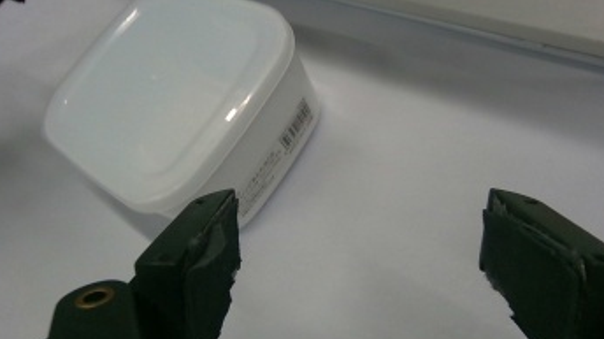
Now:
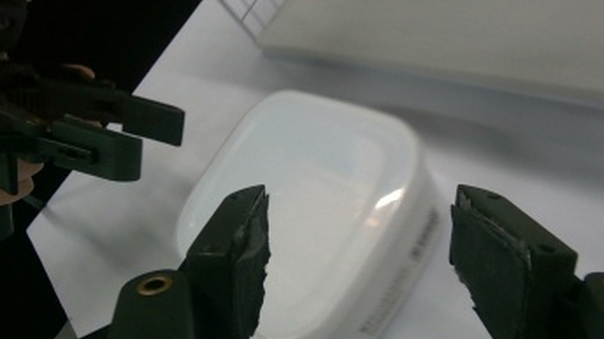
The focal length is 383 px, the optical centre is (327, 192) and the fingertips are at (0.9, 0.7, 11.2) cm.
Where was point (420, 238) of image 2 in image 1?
[290, 126]
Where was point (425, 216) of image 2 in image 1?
[295, 106]
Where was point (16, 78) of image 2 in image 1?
out of view
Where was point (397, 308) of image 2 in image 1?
[270, 192]
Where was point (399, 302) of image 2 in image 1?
[272, 187]
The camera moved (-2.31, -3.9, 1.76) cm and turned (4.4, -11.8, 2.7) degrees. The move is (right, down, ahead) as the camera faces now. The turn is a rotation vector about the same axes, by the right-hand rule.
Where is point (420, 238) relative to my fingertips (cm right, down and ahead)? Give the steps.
In image 1: (290, 126)
Lens distortion: small
Corrected for the turn = (290, 126) rotated by (-4.4, 11.8, -2.7) degrees = (367, 156)
Parallax in y = 156 - 238 = -82 px
Pixels from centre = 156 - 192 = -36 px
Depth = (focal length · move down - pixels from centre · move ahead) / parallax = (383 · (-3.9) - (-36) · 1.76) / (-82) = (-1493.7 - (-63.36)) / (-82) = -1430.34 / (-82) = 17.4 cm
Right of the camera = (x - centre x) · depth / focal length = (420 - 327) · 17.4 / 383 = 4.2 cm
Down from the camera = (y - centre y) · depth / focal length = (238 - 192) · 17.4 / 383 = 2.1 cm
Offset = (right, down, depth) - fingertips = (4.2, 2.1, 17.4) - (0.9, 0.7, 11.2) = (3.3, 1.4, 6.2) cm
Between the fingers? no
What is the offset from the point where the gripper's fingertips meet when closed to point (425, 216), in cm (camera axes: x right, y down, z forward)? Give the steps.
In image 1: (295, 106)
Lens distortion: small
Corrected for the turn = (295, 106) rotated by (-4.4, 11.8, -2.7) degrees = (371, 136)
Parallax in y = 136 - 216 = -80 px
Pixels from centre = 136 - 192 = -56 px
Depth = (focal length · move down - pixels from centre · move ahead) / parallax = (383 · (-3.9) - (-56) · 1.76) / (-80) = (-1493.7 - (-98.56)) / (-80) = -1395.14 / (-80) = 17.4 cm
Right of the camera = (x - centre x) · depth / focal length = (425 - 327) · 17.4 / 383 = 4.5 cm
Down from the camera = (y - centre y) · depth / focal length = (216 - 192) · 17.4 / 383 = 1.1 cm
Offset = (right, down, depth) - fingertips = (4.5, 1.1, 17.4) - (0.9, 0.7, 11.2) = (3.6, 0.4, 6.2) cm
Between the fingers? no
